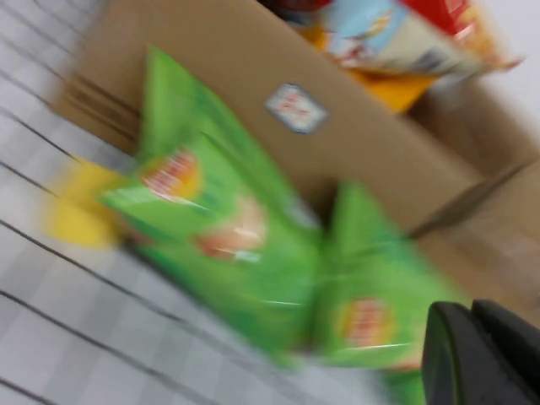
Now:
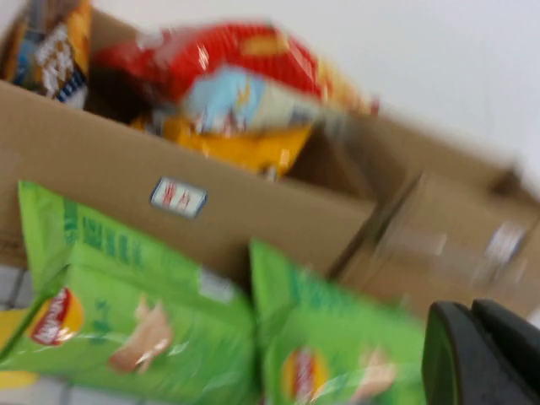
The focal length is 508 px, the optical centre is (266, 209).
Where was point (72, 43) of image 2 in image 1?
out of view
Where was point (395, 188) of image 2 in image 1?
[499, 168]
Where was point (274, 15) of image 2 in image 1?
out of view
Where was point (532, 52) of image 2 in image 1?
out of view
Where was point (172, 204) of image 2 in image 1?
[288, 113]
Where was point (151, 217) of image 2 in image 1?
[259, 124]
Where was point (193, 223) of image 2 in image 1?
[297, 142]
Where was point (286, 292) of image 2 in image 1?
[374, 236]
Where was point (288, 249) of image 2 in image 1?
[379, 199]
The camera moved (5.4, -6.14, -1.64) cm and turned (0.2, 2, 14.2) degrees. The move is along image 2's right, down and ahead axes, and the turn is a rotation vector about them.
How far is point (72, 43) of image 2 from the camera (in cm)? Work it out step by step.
Match in image 1: out of view, so can't triangulate
Estimated depth ≈ 39.2 cm
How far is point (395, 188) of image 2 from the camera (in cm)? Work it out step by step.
Match in image 1: (499, 168)
Lens distortion: small
Without the rotation = (499, 168) rotated by (-0.2, -2, -14.2) degrees = (461, 117)
Parallax in y = 117 - 188 = -71 px
Pixels from centre = 117 - 209 = -92 px
Depth = (focal length · move down - pixels from centre · move ahead) / parallax = (508 · (-6.14) - (-92) · (-1.64)) / (-71) = (-3119.12 - 150.88) / (-71) = -3270 / (-71) = 46.1 cm
